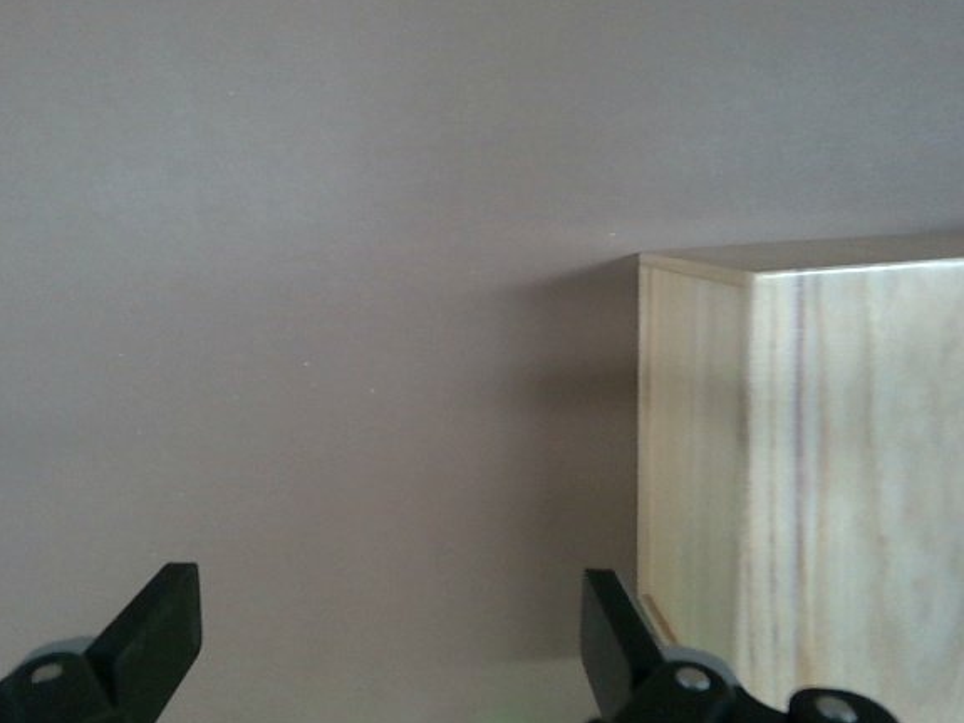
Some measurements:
Should the end effector go left or right so it's aligned with the block? Use a full sentence.
Answer: In this image, the block sits on the gripper's right.
Ignoring left-right and up-down, how far ahead of the fingers along the tool axis is the block (centimeters)? Use a full sentence.
Answer: In the gripper's forward direction, the gap from the tips to the block measures 24.6 cm.
